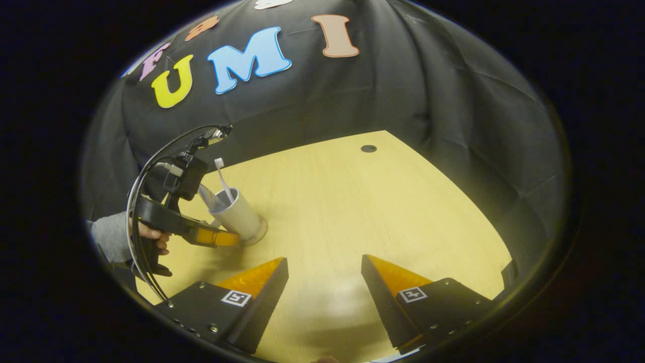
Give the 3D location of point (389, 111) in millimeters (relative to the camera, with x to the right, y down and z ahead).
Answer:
(289, -369, 596)

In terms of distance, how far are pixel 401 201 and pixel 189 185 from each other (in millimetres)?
391

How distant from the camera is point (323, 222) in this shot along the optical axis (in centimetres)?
31.6

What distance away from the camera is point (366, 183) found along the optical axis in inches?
15.25

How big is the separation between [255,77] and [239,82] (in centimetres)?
7.5

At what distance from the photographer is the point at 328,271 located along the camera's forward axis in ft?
0.752

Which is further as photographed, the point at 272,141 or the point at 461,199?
the point at 272,141

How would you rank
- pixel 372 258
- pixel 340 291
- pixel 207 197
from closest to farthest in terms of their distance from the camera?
pixel 372 258 < pixel 340 291 < pixel 207 197

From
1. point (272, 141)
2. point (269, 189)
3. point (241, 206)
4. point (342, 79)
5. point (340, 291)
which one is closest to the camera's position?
point (340, 291)

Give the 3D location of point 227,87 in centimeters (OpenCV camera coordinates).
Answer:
(-40.6, -47.2, 46.5)

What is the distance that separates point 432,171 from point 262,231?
0.460m

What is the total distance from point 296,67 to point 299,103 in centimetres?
17.9

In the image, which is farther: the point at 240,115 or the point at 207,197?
the point at 240,115

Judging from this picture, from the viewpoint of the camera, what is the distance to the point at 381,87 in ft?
1.727

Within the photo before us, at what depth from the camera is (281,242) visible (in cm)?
29.1

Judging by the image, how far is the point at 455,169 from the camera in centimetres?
45.1

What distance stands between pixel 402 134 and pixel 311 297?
764 mm

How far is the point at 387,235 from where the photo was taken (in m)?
0.263

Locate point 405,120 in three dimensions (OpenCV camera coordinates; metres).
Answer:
(0.369, -0.333, 0.597)

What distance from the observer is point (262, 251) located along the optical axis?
27.6cm

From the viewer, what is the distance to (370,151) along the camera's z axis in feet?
1.667

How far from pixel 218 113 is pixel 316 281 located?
2.540 feet
